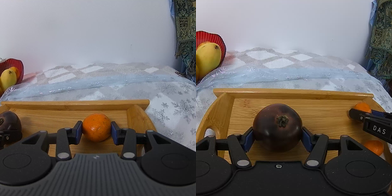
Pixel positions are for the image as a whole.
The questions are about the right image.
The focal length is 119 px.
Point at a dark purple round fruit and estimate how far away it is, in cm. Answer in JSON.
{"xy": [277, 127], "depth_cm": 12.5}
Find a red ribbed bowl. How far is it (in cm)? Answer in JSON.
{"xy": [199, 34], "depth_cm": 29.1}
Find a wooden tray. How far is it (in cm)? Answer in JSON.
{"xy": [295, 95], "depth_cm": 22.6}
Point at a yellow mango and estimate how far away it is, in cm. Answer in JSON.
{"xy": [207, 59], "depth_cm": 23.6}
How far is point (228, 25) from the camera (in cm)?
39.3
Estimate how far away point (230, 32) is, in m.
0.417
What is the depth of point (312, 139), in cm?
10.5
